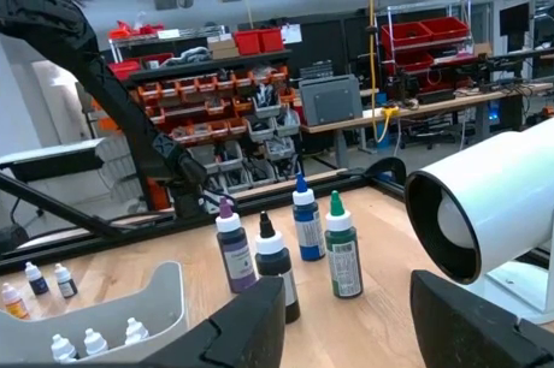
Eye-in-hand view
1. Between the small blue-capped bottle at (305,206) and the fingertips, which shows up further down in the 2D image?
the fingertips
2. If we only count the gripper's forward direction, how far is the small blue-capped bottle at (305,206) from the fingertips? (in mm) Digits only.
390
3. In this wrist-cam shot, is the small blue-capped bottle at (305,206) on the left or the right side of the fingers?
left
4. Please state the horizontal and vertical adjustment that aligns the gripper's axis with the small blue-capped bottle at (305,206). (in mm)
20 to the left, 110 down
